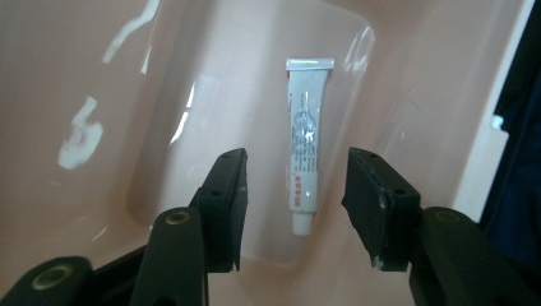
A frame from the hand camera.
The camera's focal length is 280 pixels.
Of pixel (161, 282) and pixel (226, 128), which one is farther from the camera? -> pixel (226, 128)
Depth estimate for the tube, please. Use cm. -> 21.2
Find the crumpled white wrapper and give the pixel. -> can't see any crumpled white wrapper
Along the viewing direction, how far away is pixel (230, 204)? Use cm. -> 7.6
